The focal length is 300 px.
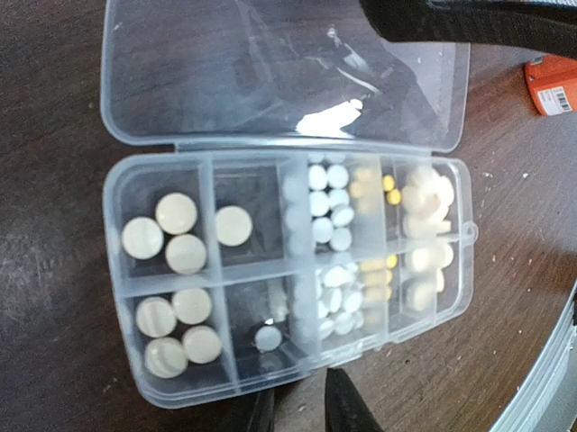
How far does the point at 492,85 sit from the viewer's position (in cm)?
15.7

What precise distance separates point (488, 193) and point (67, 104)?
0.645 ft

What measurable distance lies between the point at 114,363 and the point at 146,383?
1.8 cm

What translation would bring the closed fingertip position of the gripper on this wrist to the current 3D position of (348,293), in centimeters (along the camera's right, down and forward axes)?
(1.5, -3.1, 0.0)

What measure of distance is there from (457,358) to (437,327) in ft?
0.110

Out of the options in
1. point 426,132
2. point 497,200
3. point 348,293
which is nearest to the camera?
point 348,293

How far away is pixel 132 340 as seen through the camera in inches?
2.68

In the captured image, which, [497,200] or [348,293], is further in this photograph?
[497,200]

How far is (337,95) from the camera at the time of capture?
0.105 metres

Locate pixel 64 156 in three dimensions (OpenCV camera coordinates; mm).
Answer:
(-66, -20, 68)

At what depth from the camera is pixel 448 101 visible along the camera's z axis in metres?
0.134

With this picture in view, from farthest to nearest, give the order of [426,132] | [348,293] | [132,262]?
[426,132]
[348,293]
[132,262]

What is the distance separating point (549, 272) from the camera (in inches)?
8.06

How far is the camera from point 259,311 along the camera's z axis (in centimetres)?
9.0

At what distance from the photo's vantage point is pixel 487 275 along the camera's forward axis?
151mm

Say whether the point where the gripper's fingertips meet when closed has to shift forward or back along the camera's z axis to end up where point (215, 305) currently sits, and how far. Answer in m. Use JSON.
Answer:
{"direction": "back", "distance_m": 0.017}

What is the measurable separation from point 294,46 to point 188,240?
78 millimetres

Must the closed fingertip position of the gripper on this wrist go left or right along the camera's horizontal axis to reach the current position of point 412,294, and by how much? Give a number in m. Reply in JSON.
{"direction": "right", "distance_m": 0.042}

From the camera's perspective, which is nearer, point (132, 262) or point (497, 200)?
point (132, 262)

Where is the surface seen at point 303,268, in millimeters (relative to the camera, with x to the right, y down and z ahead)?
(2, 12, 84)

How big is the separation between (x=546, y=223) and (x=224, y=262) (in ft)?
0.848

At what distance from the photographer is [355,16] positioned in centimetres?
10.9

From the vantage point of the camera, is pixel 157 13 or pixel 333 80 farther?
pixel 333 80

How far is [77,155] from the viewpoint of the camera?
70mm

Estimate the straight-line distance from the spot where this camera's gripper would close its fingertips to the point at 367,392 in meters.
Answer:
0.041

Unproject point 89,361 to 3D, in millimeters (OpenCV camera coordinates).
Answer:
(-63, 41, 71)

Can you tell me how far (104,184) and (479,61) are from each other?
0.692ft
